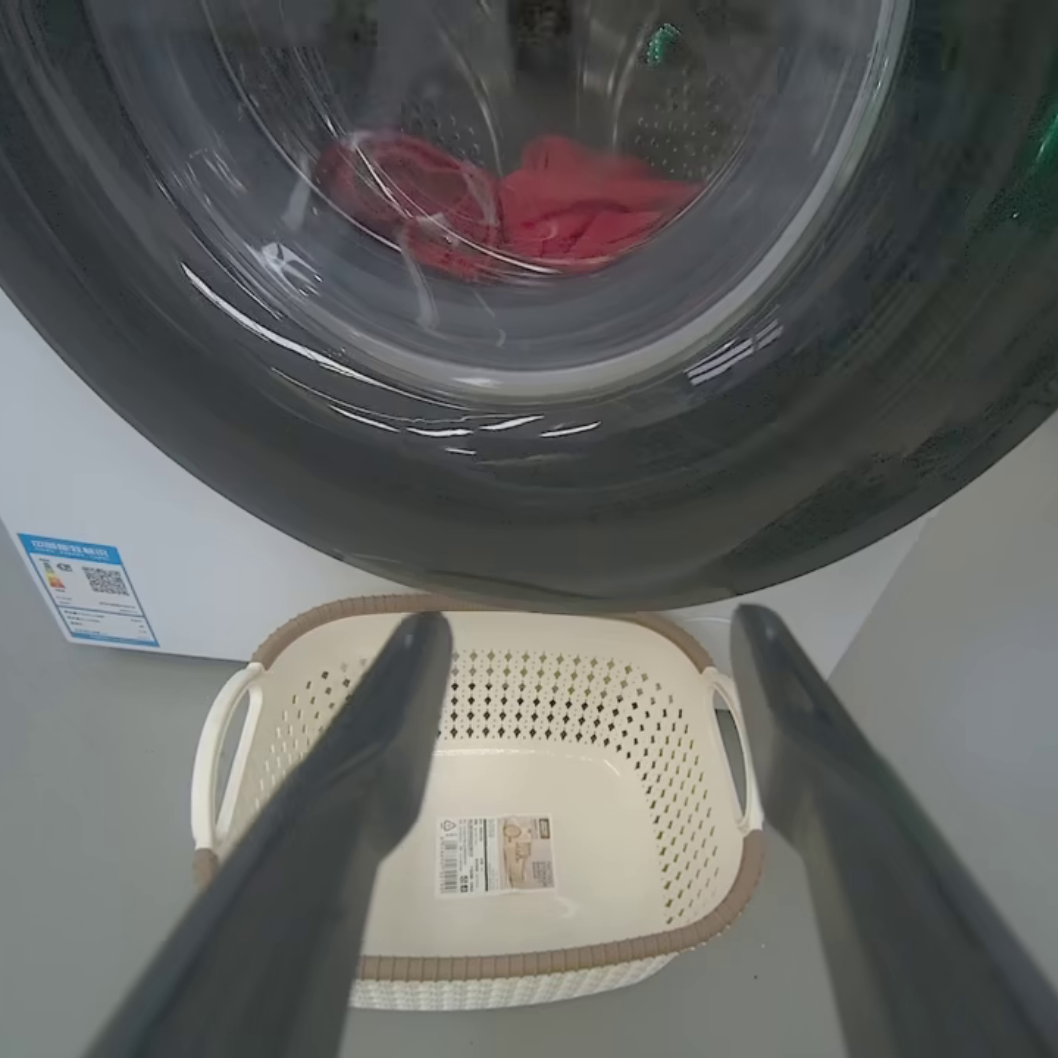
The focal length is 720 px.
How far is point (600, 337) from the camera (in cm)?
36.4
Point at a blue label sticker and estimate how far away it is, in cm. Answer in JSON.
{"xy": [77, 567], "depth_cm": 49.6}
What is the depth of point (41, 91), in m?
0.282
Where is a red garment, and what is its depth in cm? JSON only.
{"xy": [572, 210], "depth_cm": 40.3}
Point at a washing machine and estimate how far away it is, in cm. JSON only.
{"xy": [520, 303], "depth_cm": 39.6}
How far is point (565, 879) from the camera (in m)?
0.506
